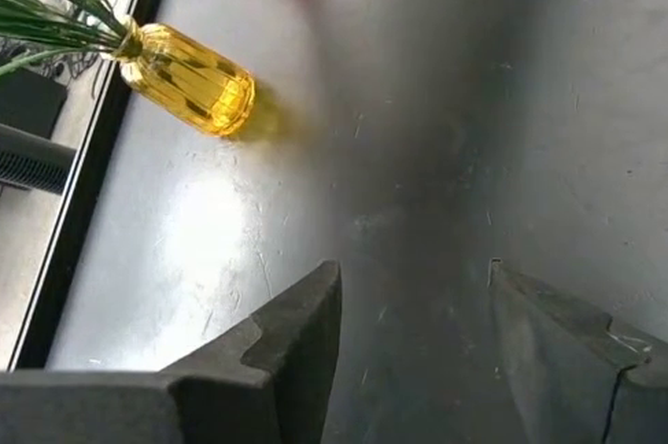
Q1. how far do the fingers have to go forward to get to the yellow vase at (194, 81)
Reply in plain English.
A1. The approach depth from the fingertips to the yellow vase at (194, 81) is about 25cm.

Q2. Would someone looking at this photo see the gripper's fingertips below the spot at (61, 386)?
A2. No.

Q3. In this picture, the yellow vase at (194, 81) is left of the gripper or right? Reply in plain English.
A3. Aligning the TCP with the yellow vase at (194, 81) requires a shift to the left.

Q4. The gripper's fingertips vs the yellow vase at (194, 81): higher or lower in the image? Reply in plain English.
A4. The gripper's fingertips are lower in the image.

